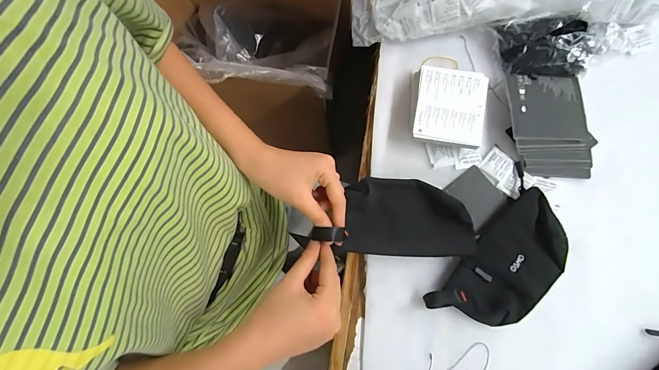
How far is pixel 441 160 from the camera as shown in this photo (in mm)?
461

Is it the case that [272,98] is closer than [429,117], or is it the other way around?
[429,117]

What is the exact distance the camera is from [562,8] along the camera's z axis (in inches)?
18.29

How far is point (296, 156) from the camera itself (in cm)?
33.6

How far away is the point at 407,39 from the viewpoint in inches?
19.50

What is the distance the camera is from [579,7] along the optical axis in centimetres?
45.6

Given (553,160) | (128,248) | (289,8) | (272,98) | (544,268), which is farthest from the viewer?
(289,8)

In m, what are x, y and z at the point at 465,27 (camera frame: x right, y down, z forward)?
(0.209, -0.242, 0.488)

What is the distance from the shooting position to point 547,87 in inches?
18.02

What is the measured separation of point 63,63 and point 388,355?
0.43 meters

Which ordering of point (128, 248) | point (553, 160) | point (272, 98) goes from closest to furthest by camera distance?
point (128, 248)
point (553, 160)
point (272, 98)

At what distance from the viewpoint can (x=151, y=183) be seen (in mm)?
223

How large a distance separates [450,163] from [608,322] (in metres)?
0.29

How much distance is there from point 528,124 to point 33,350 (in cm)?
54.0

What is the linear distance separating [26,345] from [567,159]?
58.2 cm

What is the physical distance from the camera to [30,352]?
0.563 ft

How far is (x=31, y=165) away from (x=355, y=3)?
475 mm

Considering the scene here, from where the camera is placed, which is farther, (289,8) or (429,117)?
(289,8)

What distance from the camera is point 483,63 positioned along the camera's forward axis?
1.625 feet

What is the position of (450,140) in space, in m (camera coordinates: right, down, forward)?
(0.163, -0.060, 0.428)

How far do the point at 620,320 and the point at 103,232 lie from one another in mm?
598

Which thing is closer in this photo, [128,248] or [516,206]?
[128,248]

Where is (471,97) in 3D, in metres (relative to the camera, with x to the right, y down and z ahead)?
(0.196, -0.121, 0.440)
